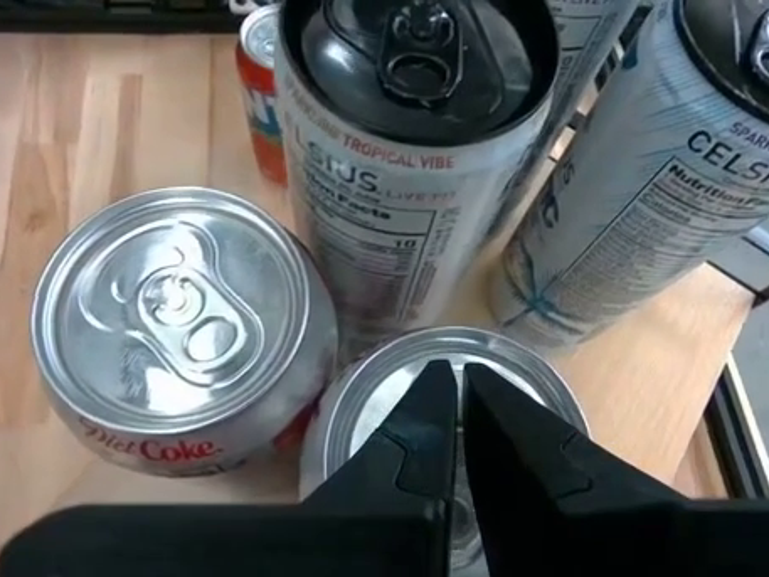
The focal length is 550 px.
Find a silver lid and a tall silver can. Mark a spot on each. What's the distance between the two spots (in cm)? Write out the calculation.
Silver lid: pixel (259, 31), depth: about 32.5 cm
Tall silver can: pixel (758, 86), depth: about 10.9 cm
Difference in the image plane: about 20.0 cm
Depth difference = 32.5 - 10.9 = 21.6 cm
Distance = sqrt(difference in the image plane^2 + depth difference^2) = sqrt(20.0^2 + 21.6^2) = 29.4 cm
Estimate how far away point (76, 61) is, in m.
0.443
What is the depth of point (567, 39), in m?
0.135
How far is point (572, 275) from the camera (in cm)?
17.9
